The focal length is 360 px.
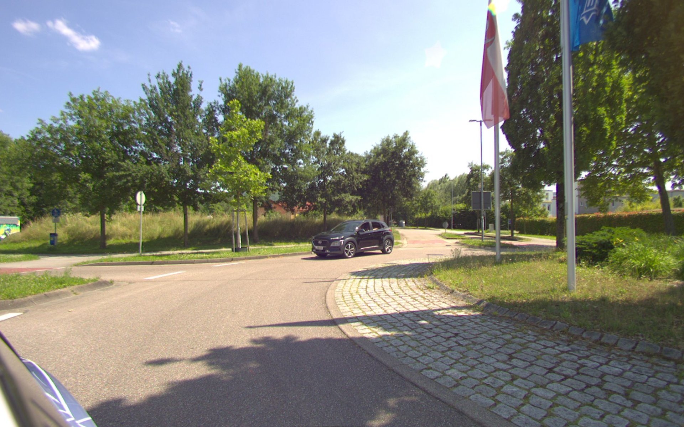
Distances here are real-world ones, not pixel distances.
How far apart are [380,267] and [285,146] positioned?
57.3 ft

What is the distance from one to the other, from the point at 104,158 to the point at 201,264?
11.3 m

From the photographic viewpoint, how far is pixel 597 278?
20.3 ft

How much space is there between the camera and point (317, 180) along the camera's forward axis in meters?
30.0

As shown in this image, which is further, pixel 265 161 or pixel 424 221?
pixel 424 221

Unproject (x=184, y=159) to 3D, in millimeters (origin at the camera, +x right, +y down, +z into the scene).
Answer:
(-9689, -3268, 22527)

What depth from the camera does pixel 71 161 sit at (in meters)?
20.8

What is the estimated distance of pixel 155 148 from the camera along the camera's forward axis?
2272 cm

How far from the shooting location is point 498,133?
934 cm

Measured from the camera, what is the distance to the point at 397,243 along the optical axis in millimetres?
16523

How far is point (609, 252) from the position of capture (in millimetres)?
7678

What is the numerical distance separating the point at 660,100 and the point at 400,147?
26.1 m

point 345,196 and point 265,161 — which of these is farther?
point 345,196

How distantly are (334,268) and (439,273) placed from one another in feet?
12.5

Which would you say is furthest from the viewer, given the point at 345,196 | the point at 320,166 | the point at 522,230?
the point at 522,230

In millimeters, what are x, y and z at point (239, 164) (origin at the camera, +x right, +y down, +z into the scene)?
(-4405, -2100, 16104)

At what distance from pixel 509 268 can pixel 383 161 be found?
24.3 metres

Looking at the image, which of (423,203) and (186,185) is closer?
(186,185)

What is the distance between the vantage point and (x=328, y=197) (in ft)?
96.0

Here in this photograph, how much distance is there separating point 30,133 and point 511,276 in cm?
2543

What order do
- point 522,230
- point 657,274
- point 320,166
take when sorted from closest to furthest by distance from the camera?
point 657,274
point 320,166
point 522,230

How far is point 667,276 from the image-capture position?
6.23 m

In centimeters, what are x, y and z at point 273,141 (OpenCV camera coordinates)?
(-437, -479, 2476)
